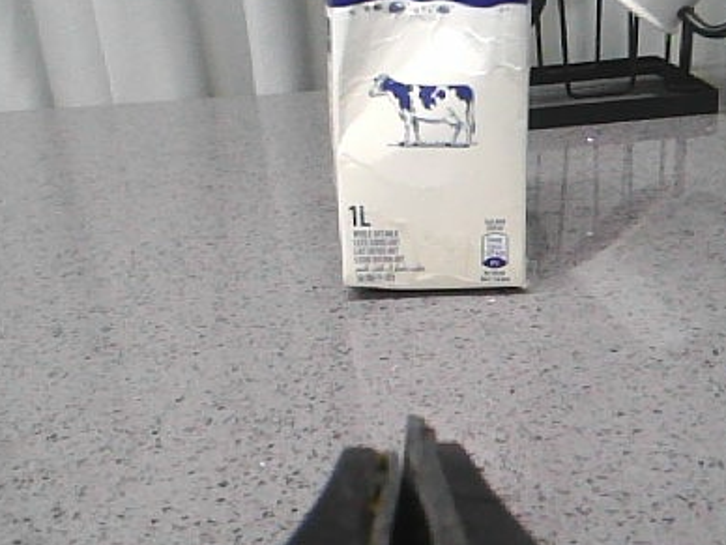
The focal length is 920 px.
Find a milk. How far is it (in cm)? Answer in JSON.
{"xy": [429, 15], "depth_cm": 32.1}
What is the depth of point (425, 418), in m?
0.28
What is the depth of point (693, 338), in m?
0.32
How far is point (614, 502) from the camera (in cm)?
24.1
